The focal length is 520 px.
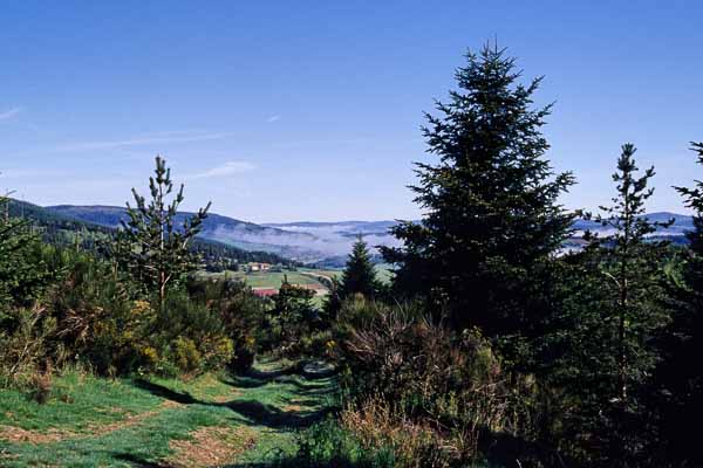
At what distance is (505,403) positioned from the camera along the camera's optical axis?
10.0 meters

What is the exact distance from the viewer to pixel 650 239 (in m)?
17.4

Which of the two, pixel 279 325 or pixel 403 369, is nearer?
pixel 403 369

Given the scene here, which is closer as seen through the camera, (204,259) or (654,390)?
(654,390)

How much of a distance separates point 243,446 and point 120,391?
16.0 ft

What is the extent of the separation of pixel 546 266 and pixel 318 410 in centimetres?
919

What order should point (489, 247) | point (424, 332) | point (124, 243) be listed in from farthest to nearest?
point (124, 243)
point (489, 247)
point (424, 332)

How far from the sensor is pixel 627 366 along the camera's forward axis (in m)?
15.9

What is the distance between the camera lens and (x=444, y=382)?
35.2 feet

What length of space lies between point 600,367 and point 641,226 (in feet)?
14.9

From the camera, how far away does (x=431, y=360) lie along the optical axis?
36.1ft

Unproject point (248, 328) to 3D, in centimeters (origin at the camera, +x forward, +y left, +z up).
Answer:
(2684, 530, -487)

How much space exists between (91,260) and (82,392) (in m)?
5.58

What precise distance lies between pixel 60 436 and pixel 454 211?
14394mm

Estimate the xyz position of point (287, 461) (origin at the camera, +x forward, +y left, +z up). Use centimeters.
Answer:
(748, 92, -328)

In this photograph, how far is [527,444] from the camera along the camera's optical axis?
361 inches

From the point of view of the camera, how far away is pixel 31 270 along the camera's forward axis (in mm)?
12641

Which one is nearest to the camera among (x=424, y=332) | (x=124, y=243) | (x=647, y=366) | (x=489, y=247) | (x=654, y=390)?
(x=654, y=390)

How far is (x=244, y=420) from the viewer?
13.1 meters

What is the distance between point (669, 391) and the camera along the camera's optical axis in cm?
939

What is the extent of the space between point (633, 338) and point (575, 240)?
3.91 metres

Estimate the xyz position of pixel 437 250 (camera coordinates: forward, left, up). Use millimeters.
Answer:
(20172, -3343, -659)

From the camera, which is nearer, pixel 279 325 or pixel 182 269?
pixel 182 269
